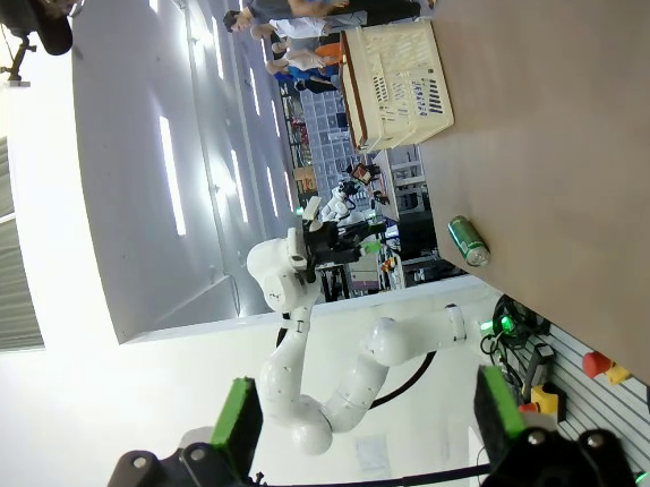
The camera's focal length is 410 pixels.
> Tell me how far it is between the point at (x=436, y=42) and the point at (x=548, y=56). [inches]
That's roughly 17.1 in.
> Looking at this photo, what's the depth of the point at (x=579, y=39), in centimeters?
Its depth is about 31.9 cm.
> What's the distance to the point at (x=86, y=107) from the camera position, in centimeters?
Roughly 191.9 cm.
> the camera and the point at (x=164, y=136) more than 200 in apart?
No
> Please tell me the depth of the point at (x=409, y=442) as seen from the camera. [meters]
Approximately 1.902 m.
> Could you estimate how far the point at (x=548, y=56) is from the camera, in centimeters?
Depth: 38.7 cm.
